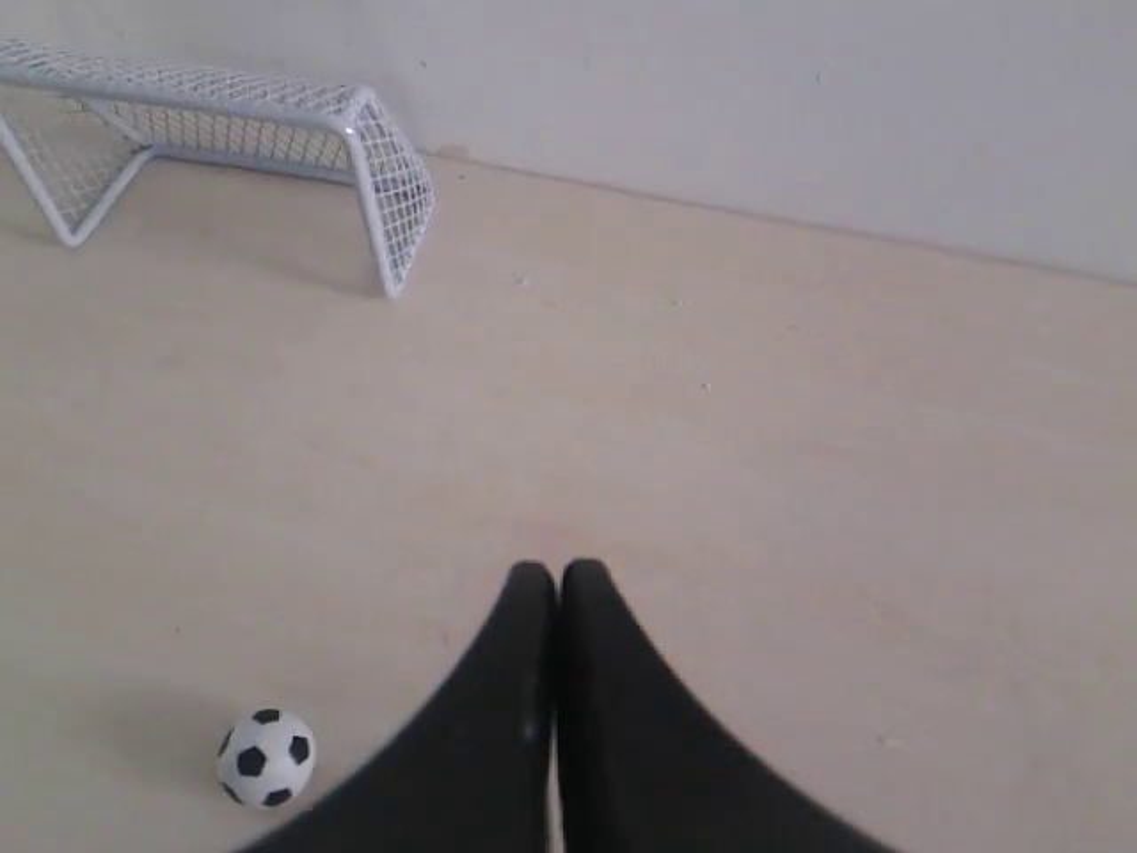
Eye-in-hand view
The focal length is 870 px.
Work out how far the soccer ball @ [267, 756] is from the camera's viewpoint. Give it in inches. The scene depth at the soccer ball @ [267, 756] is 12.6in.
Width across the soccer ball @ [267, 756], please. Give it in inches. The physical width of the soccer ball @ [267, 756] comes out to 1.4in.
